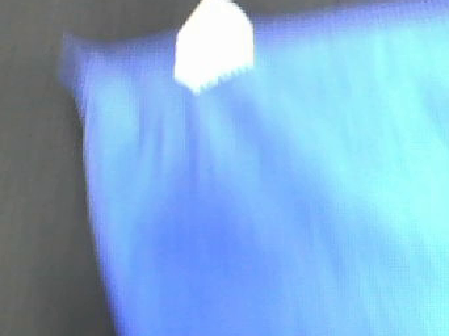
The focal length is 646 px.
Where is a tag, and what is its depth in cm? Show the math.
Location: (210, 40)
Edges: (187, 87), (243, 10)
Span in pixels = √((243 − 187)² + (87 − 10)²) = 95 px
True span ≈ 4.1 cm
Distance = focal length × true span / span in pixels = 646 × 4.1 / 95 = 27.9 cm
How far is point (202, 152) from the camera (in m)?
0.27
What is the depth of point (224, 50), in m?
0.27
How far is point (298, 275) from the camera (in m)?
0.26
